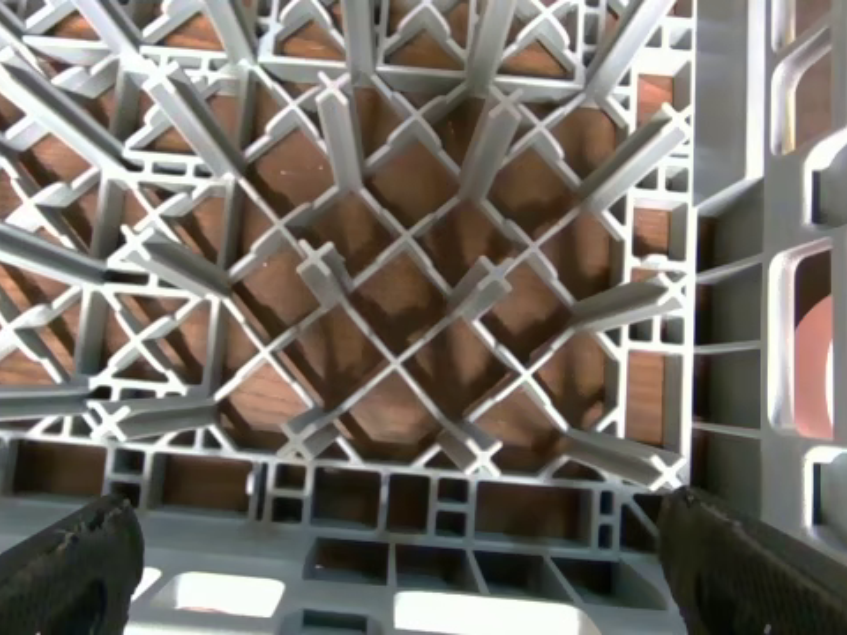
### In gripper-forward terms, how far away is the grey plastic grid rack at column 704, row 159 from the tips?
roughly 179 mm

### Check whether the grey plastic grid rack lies right of the TCP. Write 1 for yes and 0 for no.
1

### Based on the hand-eye camera, up or down to aim at the grey plastic grid rack?
up

